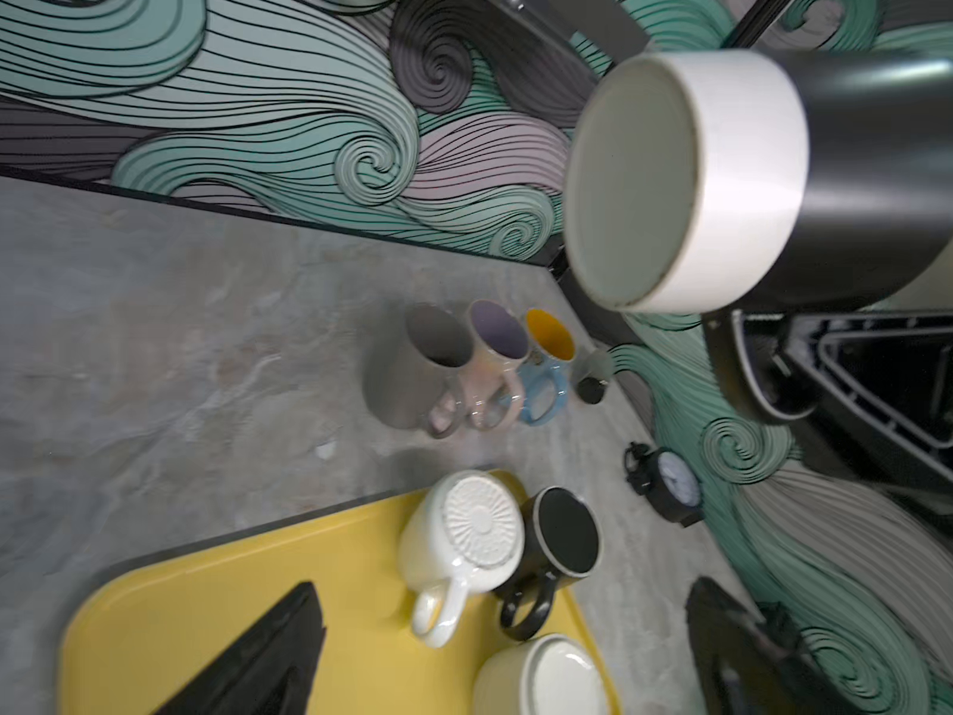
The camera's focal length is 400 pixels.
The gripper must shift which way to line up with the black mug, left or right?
right

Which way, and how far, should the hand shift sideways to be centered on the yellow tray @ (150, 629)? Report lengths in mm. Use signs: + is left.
+225

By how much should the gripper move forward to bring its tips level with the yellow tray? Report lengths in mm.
102

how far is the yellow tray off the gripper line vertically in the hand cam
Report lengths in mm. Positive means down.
+168

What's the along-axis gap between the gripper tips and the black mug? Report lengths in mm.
198

